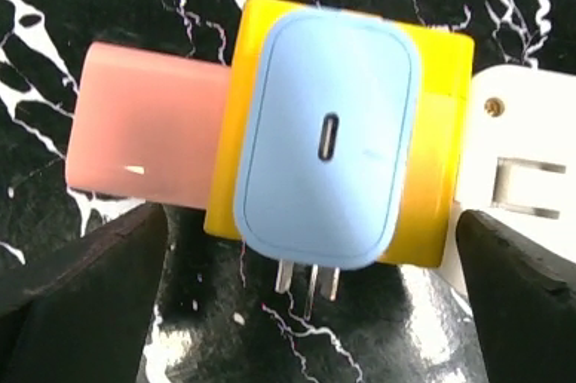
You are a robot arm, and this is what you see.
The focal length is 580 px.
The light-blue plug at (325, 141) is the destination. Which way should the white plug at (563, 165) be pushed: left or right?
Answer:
left
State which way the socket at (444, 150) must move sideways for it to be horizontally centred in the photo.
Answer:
left
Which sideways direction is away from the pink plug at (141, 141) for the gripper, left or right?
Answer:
right
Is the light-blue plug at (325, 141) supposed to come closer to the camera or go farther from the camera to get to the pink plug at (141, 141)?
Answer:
farther
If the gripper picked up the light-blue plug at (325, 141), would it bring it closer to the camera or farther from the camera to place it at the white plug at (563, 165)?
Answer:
farther
